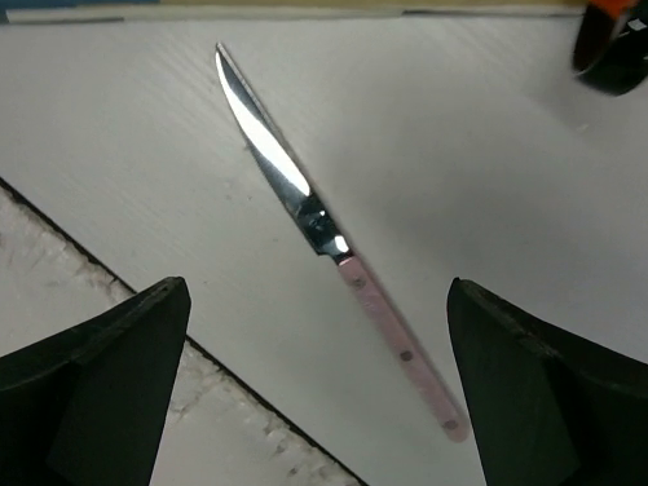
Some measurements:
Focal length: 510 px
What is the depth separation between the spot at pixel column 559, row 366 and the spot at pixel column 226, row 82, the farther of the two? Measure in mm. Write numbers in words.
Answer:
One hundred fifty-six millimetres
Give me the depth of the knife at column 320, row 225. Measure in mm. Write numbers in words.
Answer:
Two hundred fifty-four millimetres
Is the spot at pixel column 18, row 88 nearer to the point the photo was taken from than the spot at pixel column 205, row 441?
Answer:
Yes
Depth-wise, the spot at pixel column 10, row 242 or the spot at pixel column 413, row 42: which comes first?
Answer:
The spot at pixel column 413, row 42
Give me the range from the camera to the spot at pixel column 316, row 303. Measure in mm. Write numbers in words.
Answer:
Two hundred sixty-eight millimetres
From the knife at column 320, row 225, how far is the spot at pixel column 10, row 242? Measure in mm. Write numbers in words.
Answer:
One hundred eighty-one millimetres
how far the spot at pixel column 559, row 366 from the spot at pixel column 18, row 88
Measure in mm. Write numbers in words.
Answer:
Two hundred eighty-one millimetres
